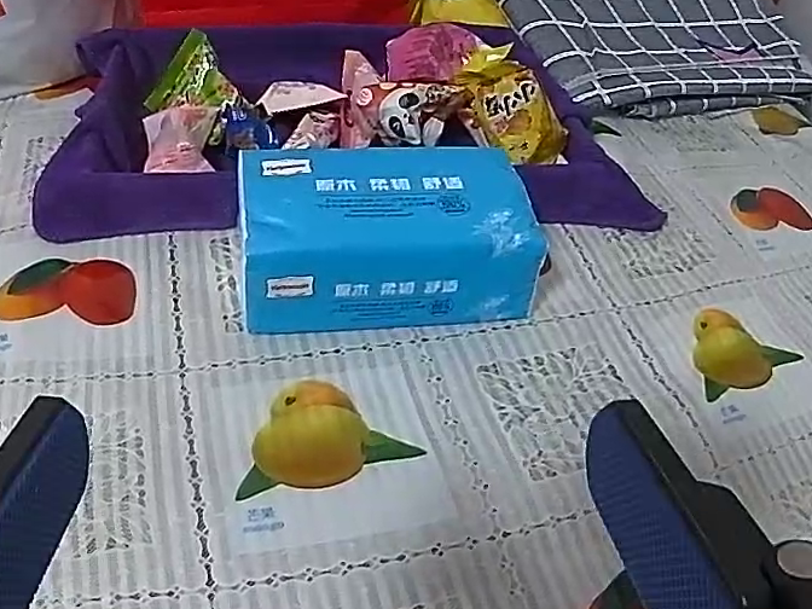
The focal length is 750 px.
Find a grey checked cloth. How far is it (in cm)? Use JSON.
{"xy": [649, 16], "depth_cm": 65.1}
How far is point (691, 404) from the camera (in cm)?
35.2
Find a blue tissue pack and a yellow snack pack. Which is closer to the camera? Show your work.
Blue tissue pack: at (353, 239), depth ≈ 35.8 cm
Yellow snack pack: at (515, 115), depth ≈ 46.0 cm
Compare the depths: 35.8 < 46.0
Closer: blue tissue pack
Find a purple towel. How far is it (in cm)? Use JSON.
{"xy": [92, 191], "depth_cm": 41.8}
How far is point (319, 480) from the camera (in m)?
0.314
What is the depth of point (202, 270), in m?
0.417
